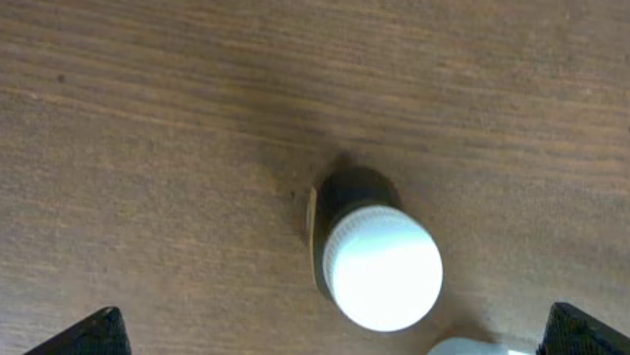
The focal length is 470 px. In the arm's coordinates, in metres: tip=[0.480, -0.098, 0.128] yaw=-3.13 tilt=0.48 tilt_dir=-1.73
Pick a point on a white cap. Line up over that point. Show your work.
White cap: pixel (381, 267)
Where the gripper would land: (327, 299)
Offset right in the image ≈ 0.013 m
Offset up in the image ≈ 0.008 m
Image right, in the arm's axes = (cos(yaw), sin(yaw)) = (cos(-3.13), sin(-3.13)) = (-1.000, -0.012)
Image up, in the arm's axes = (-sin(yaw), cos(yaw)) = (0.012, -1.000)
Move = offset right × image right + offset up × image up = 0.013 × (-1.000, -0.012) + 0.008 × (0.012, -1.000) = (-0.013, -0.008) m
Goal = tip + move = (0.480, -0.098) + (-0.013, -0.008) = (0.467, -0.106) m
Distance to move = √((-0.013)² + (-0.008)²) = 0.015 m
Lined up to begin with (within 0.02 m)? 0.015 < 0.02, so yes
